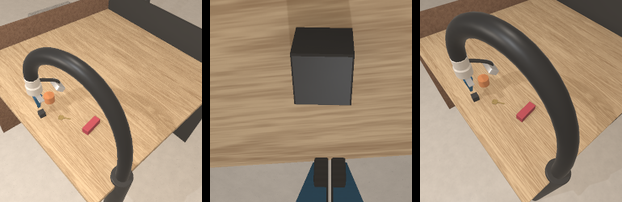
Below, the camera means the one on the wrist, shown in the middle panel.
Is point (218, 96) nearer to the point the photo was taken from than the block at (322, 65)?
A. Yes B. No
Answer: B. No
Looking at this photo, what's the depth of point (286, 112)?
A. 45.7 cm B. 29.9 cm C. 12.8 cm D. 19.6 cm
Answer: D. 19.6 cm
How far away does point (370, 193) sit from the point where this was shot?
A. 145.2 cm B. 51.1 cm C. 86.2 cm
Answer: A. 145.2 cm
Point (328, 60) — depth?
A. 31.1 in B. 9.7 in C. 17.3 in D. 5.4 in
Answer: D. 5.4 in
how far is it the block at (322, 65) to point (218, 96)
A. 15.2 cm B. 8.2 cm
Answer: B. 8.2 cm
